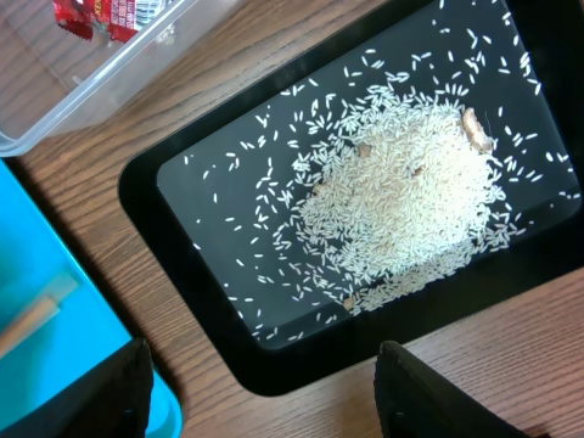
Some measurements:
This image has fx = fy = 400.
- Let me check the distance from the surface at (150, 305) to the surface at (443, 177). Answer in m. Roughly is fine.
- 0.24 m
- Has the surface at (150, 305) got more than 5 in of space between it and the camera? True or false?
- true
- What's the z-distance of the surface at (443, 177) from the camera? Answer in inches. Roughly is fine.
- 11 in
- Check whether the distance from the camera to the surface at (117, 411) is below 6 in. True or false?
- true
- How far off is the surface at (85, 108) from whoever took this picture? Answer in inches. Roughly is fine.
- 7 in
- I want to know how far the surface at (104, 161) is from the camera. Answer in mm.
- 275 mm
